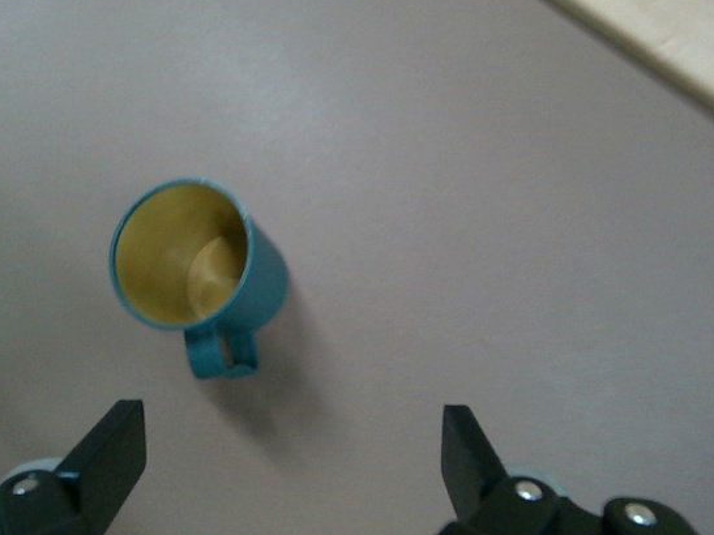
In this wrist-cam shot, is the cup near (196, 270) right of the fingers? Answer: nope
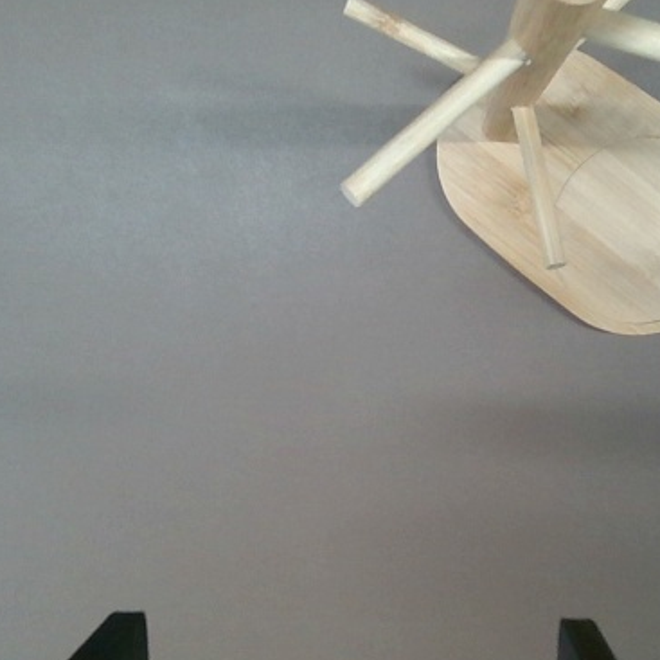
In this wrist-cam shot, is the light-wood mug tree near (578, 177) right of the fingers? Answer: yep
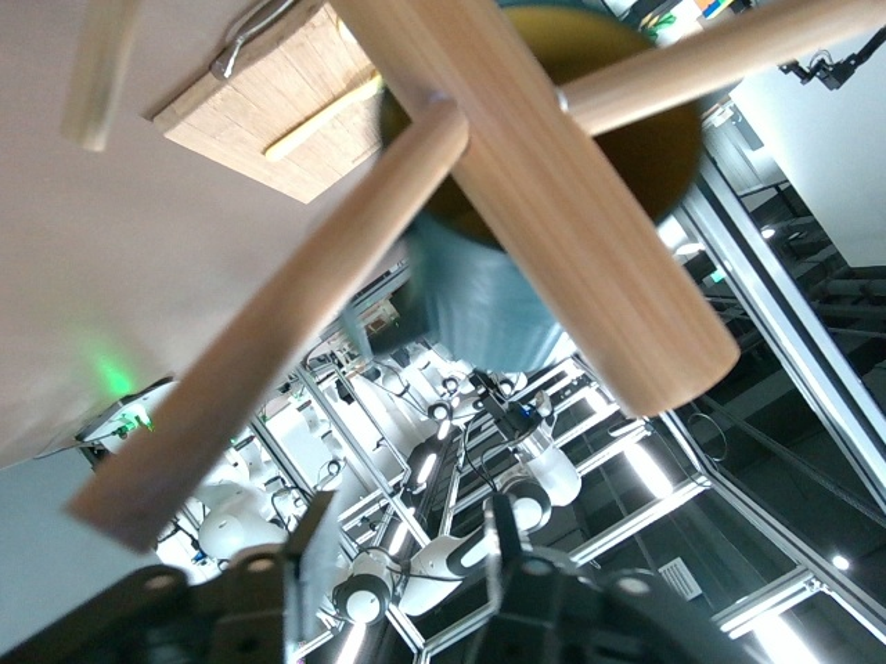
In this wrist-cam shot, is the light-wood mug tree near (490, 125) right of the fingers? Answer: yep
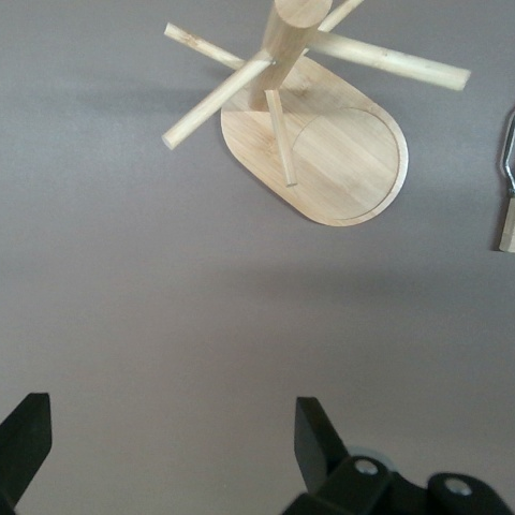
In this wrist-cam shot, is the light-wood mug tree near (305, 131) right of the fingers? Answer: yep
